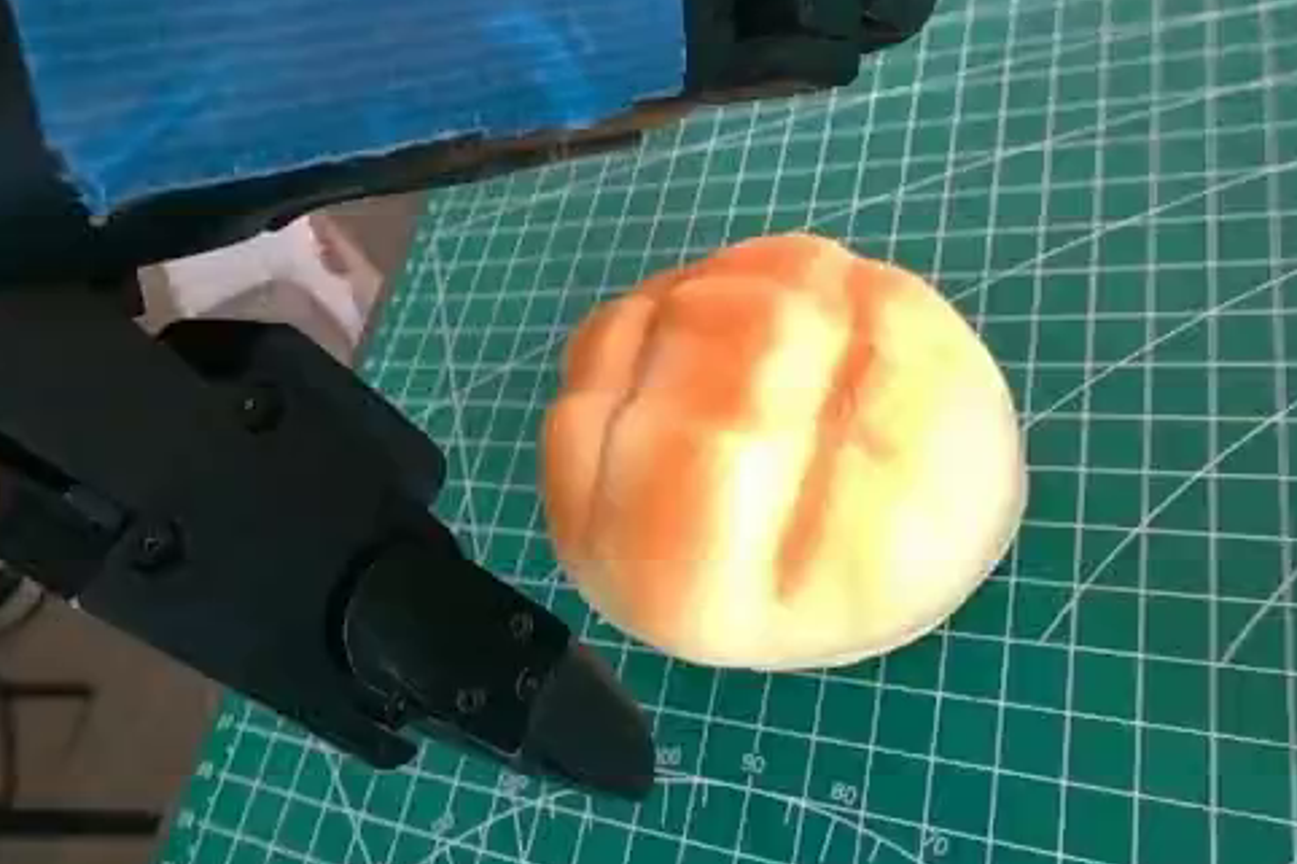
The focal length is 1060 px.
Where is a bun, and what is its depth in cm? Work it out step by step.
Position in the image: (779, 448)
Opposite edges: (551, 545), (1002, 376)
Size in pixels = sqrt((1002 - 551)^2 + (545 - 376)^2) = 482 px
True size: about 7.5 cm
Depth = focal length * true size / size in pixels = 1060 * 7.5 / 482 = 16.5 cm
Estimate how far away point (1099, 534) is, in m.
0.168
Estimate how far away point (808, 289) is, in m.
0.165
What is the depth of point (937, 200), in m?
0.215
